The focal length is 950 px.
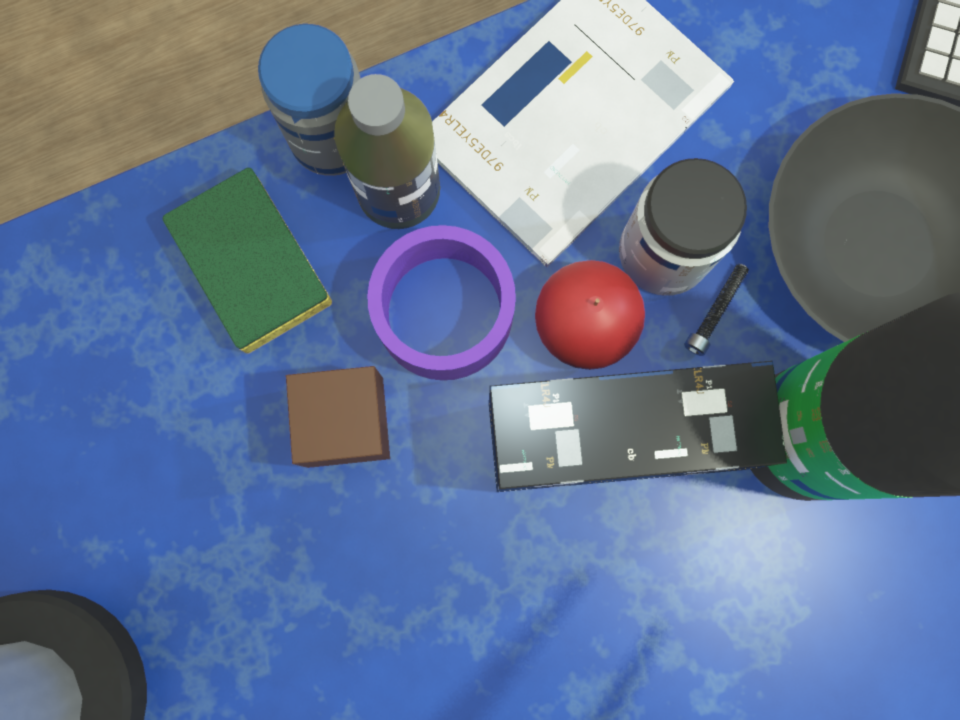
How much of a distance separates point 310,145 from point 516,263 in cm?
15.8

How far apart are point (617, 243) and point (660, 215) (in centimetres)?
10.5

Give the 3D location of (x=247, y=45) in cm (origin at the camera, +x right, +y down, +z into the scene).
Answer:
(-39.5, -53.4, 161.4)

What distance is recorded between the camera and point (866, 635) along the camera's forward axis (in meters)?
0.613

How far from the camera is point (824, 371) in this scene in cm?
48.9

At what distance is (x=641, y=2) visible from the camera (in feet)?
2.205

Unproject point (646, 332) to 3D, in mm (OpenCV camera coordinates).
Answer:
(113, -19, 645)

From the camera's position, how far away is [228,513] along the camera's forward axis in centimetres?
62.6

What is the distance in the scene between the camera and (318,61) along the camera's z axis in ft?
1.834

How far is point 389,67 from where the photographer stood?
26.58 inches

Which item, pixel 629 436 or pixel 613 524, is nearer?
pixel 629 436

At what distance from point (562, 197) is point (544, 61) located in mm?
100

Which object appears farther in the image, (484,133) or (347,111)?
(484,133)

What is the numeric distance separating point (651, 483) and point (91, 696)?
37.3 cm

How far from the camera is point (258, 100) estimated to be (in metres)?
1.598

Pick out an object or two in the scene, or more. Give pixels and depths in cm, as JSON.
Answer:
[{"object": "bowl", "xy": [870, 211], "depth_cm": 65.4}, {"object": "box", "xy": [635, 426], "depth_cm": 54.0}]

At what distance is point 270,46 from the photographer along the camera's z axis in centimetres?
56.0

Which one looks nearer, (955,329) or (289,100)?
(955,329)
